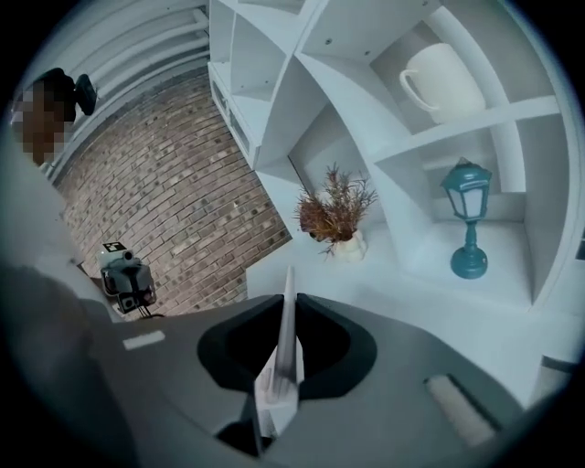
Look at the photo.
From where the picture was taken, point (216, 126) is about 0.814 m away.
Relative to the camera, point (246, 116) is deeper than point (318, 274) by 0.067 m.
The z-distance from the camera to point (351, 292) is 0.295 m.
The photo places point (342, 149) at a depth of 0.530 m.
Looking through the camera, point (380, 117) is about 0.205 m away.
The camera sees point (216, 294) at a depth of 0.881 m.
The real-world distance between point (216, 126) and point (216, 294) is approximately 1.248 m.
